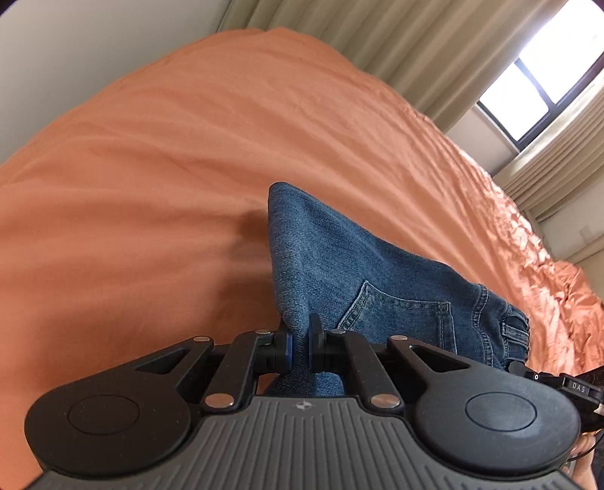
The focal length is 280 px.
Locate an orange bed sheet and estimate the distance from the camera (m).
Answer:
(170, 170), 0.247 m

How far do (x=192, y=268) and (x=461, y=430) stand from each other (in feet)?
0.690

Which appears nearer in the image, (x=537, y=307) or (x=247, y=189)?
(x=247, y=189)

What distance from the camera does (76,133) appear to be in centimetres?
20.9

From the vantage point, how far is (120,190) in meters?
0.208

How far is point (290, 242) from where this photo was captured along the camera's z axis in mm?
179

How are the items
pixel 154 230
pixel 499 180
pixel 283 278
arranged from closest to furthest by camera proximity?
pixel 283 278 < pixel 154 230 < pixel 499 180

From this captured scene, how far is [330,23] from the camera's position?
105.9 cm

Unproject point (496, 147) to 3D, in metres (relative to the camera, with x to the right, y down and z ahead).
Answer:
(1.252, -0.681, 1.431)

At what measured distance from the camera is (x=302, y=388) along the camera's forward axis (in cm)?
13.3

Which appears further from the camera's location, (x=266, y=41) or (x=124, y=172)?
(x=266, y=41)

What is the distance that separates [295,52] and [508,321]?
0.699 metres

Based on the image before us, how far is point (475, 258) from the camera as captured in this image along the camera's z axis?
49.8 centimetres

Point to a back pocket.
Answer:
(400, 317)

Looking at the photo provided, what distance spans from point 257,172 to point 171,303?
0.563 ft

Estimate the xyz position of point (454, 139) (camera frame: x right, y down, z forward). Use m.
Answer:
(0.931, -0.696, 1.471)

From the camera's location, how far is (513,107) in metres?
1.277

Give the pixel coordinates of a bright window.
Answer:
(536,87)

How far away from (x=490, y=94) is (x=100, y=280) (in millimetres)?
1989

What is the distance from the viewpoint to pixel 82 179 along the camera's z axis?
0.193 m
